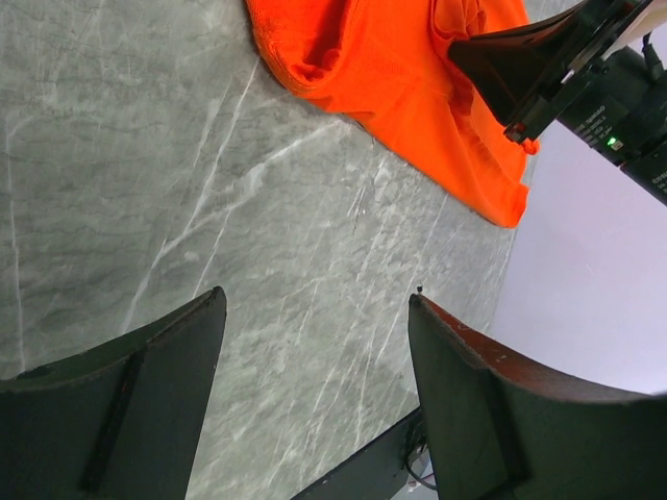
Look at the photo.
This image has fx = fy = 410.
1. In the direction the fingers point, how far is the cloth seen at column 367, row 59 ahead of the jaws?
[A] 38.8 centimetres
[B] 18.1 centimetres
[B]
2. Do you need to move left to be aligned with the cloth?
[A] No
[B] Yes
[A]
